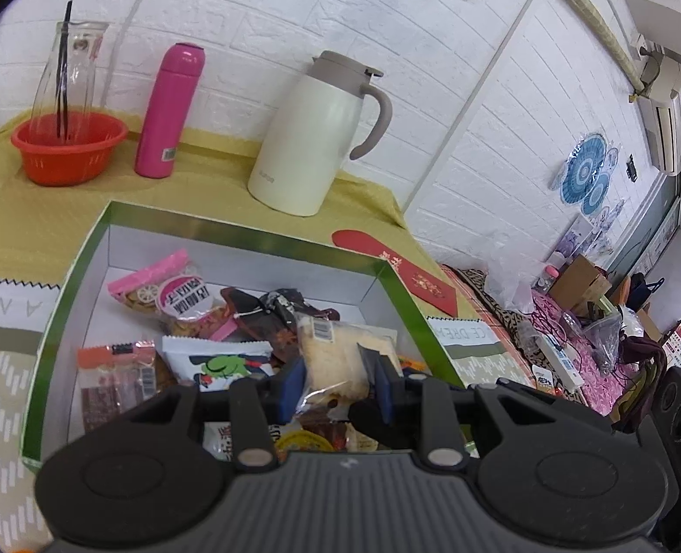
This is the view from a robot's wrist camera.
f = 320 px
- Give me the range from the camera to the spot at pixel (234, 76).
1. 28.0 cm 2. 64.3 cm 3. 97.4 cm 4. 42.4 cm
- 4
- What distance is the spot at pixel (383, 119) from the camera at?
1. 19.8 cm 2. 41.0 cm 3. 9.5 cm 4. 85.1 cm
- 2
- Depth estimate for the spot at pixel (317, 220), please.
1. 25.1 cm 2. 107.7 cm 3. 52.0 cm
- 3
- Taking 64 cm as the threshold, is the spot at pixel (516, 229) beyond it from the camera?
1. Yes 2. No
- 1
